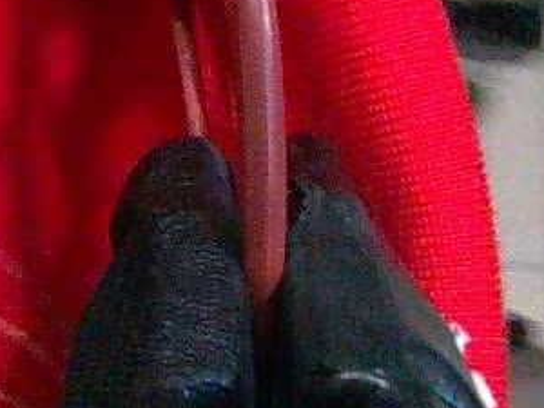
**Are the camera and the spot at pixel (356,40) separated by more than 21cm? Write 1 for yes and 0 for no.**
0

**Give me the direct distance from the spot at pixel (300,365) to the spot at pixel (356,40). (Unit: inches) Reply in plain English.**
Between the spot at pixel (300,365) and the spot at pixel (356,40), the distance is 2.0in.

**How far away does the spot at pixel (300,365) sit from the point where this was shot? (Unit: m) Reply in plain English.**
In this image, the depth of the spot at pixel (300,365) is roughly 0.061m.

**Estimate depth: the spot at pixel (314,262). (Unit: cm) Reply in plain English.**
From where the picture was taken, the spot at pixel (314,262) is about 6.7cm away.

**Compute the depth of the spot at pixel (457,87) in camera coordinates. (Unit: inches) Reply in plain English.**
In camera coordinates, the spot at pixel (457,87) has a depth of 4.0in.

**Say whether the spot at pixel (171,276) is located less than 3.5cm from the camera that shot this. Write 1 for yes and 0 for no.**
0

